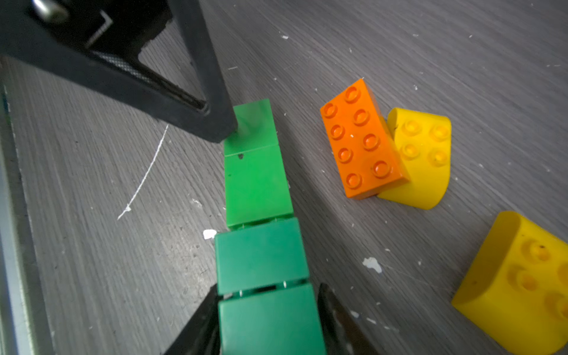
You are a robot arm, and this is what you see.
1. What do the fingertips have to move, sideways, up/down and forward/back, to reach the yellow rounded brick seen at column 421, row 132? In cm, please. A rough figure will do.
right: 9; up: 6; forward: 6
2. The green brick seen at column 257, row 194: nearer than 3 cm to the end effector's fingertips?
Nope
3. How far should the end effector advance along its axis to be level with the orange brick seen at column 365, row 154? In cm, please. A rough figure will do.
5
